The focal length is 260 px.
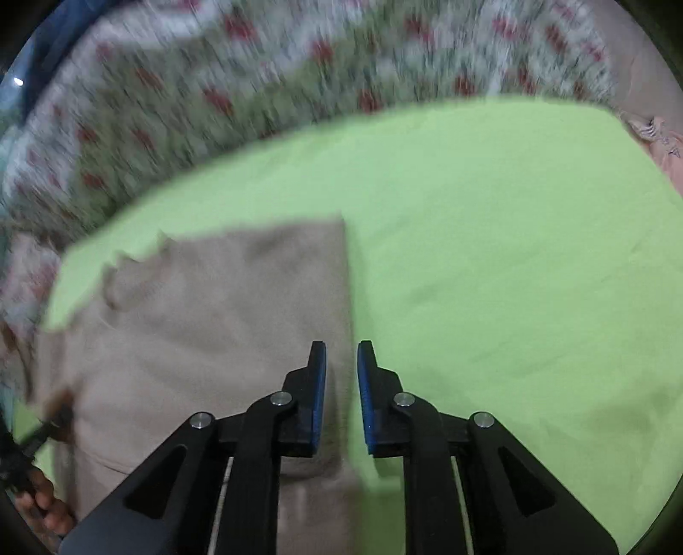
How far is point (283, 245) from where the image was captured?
20.2 centimetres

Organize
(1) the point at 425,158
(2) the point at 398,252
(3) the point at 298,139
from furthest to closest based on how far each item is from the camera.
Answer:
(3) the point at 298,139
(1) the point at 425,158
(2) the point at 398,252

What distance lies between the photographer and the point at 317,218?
0.677ft

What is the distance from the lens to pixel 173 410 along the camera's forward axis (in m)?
0.150

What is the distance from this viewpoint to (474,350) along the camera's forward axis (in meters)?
0.132

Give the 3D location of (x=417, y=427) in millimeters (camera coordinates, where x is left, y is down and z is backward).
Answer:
(-22, 41, -64)

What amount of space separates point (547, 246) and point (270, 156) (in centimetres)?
31.8

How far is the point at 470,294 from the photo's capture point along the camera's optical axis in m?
0.151

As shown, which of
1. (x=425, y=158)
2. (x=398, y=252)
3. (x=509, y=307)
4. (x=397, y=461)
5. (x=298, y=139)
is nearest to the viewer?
(x=397, y=461)

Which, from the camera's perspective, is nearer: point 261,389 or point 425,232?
point 261,389

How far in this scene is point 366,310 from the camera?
0.553 ft

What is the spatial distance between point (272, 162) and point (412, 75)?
9.01 inches

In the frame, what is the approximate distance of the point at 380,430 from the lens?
0.067 metres

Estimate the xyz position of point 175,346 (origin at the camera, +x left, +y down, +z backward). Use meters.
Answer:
(0.135, 0.054, -0.182)

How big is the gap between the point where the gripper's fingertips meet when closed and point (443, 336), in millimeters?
62

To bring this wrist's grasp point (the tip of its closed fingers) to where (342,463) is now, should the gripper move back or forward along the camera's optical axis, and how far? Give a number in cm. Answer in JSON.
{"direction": "back", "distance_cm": 2.0}

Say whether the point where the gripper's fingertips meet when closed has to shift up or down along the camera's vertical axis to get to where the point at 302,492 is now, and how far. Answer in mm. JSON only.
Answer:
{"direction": "down", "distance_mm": 72}

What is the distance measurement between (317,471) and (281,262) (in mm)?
145

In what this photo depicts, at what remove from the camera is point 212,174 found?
316 mm

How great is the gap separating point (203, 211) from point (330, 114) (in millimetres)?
211

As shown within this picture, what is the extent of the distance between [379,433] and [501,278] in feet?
0.443

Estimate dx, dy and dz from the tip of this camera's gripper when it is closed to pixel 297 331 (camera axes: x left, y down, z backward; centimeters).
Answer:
(2.7, -0.5, -3.3)

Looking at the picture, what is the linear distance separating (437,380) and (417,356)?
19 millimetres

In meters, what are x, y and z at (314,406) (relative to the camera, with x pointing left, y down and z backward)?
(0.008, 0.040, -0.077)

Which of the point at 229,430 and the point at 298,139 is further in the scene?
the point at 298,139

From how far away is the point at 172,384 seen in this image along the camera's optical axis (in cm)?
16.4
